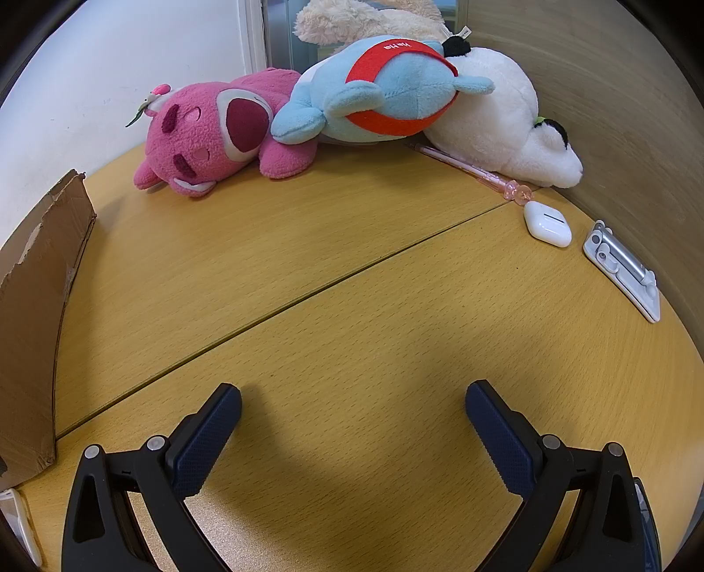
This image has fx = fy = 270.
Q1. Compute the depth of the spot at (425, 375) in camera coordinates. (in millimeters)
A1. about 123 millimeters

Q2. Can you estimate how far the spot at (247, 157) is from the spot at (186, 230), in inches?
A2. about 3.4 inches

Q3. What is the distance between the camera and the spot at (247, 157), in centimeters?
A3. about 21.1 centimeters

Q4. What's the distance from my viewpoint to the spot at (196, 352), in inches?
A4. about 5.1 inches

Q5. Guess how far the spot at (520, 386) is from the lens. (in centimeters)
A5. about 11.6 centimeters

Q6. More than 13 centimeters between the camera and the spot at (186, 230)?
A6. yep

